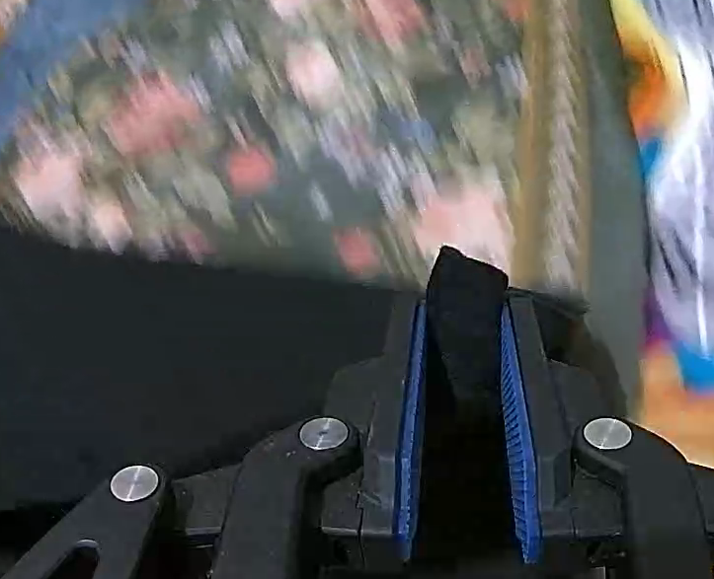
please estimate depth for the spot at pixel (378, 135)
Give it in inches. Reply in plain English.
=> Approximately 13.7 in.
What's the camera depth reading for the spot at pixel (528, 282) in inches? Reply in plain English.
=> Roughly 11.0 in.
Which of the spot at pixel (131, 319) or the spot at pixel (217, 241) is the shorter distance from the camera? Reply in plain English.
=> The spot at pixel (131, 319) is nearer.
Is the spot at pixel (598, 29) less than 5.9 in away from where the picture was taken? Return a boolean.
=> False
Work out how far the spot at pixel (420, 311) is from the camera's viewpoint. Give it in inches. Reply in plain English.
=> Close to 4.3 in.
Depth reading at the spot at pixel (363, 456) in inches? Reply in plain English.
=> I'd say 3.2 in.
